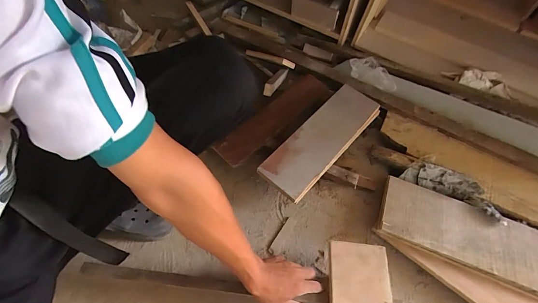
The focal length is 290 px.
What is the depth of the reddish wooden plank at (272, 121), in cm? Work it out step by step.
Edges: (223, 159), (321, 82)
True size ≈ 32.6 cm
Size in the image = √((321 - 223)² + (159 - 82)²) = 125 px
Depth = focal length × true size / size in the image = 290 × 32.6 / 125 = 75.6 cm
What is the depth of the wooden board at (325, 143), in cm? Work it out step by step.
Edges: (361, 93), (276, 187)
True size ≈ 30.5 cm
Size in the image = √((361 - 276)² + (187 - 93)²) = 127 px
Depth = focal length × true size / size in the image = 290 × 30.5 / 127 = 69.6 cm
